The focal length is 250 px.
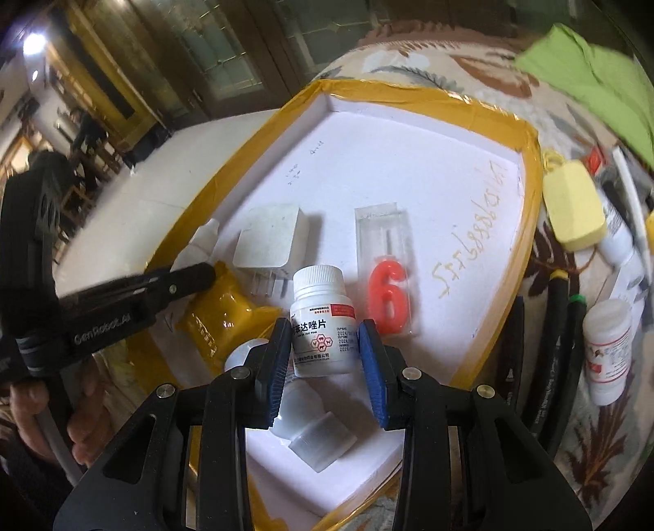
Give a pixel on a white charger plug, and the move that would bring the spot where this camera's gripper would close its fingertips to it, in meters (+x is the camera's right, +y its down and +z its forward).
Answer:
[272, 245], offset (-0.035, -0.050, 0.032)

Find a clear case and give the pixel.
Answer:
(386, 278)

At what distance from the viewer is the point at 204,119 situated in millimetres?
1580

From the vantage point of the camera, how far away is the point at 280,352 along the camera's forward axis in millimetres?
94

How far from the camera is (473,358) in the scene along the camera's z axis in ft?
0.312

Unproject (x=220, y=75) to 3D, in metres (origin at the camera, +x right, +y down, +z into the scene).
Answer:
(-0.652, -1.195, 1.137)

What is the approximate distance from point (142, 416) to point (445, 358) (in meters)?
0.142

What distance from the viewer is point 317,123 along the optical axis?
0.800ft

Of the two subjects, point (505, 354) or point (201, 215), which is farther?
point (201, 215)

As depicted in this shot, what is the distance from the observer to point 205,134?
1.484 metres

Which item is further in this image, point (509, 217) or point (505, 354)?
point (509, 217)

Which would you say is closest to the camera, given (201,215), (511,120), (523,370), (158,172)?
(523,370)

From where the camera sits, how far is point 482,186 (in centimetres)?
15.8

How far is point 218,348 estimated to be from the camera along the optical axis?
5.59 inches

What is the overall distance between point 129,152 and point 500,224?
2865 mm

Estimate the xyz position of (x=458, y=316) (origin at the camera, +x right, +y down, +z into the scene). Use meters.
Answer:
(0.078, 0.029, 0.130)

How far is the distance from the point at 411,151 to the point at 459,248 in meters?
0.098

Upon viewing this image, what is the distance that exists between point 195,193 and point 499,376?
1331 mm

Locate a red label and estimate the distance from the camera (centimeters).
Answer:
(343,311), 12.0 centimeters

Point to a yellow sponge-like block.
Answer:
[572,208]

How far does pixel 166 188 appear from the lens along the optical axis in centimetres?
130.4

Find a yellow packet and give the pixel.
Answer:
[221, 315]

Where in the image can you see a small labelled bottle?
(607, 347)
